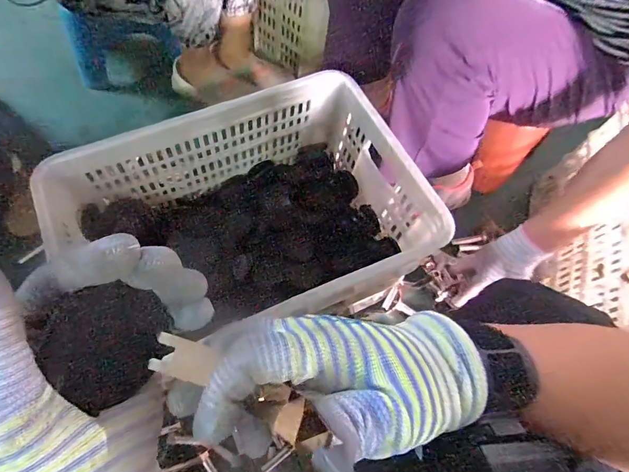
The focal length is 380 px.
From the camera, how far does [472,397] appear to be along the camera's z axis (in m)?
0.197

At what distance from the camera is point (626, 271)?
0.615m

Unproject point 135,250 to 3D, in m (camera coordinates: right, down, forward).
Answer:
(-0.081, 0.006, 0.164)

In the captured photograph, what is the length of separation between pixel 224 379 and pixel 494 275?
65.6 centimetres

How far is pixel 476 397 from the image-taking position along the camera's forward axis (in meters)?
0.198

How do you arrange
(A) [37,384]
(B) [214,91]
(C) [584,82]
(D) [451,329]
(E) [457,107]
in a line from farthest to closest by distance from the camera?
(B) [214,91], (C) [584,82], (E) [457,107], (D) [451,329], (A) [37,384]

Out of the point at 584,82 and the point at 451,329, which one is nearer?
the point at 451,329

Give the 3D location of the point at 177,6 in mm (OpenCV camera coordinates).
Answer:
(-243, -406, 648)

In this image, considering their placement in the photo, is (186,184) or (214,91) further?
(214,91)

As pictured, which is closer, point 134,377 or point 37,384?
point 37,384

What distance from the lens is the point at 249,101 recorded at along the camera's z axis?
62.5 cm

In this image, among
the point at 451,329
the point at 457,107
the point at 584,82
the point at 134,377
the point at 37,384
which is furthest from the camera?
the point at 584,82

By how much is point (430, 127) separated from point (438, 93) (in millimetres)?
79

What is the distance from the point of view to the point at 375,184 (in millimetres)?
702

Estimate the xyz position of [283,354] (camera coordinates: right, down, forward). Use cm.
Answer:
(-1.4, 5.3, 16.8)

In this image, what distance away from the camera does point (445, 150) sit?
70.0 centimetres

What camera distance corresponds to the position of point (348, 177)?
2.509 feet

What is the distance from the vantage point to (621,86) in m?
0.704

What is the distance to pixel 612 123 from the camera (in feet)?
2.600

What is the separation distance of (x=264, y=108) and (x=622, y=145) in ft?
1.862

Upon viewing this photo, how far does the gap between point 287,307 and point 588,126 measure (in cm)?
73.5

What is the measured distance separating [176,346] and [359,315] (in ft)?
2.025

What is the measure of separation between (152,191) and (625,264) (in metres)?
0.781
